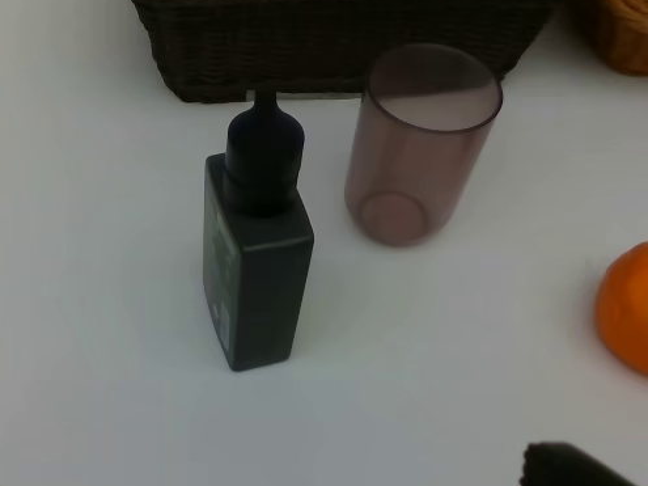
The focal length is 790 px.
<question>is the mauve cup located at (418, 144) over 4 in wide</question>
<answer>no</answer>
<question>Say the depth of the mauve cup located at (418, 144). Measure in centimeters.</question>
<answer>around 39.0 cm</answer>
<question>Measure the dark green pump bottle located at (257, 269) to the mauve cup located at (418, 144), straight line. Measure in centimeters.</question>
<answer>around 11.2 cm</answer>
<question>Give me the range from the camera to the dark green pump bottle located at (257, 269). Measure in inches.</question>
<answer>around 13.5 in</answer>
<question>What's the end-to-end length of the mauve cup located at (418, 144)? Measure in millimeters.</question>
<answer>around 113 mm</answer>
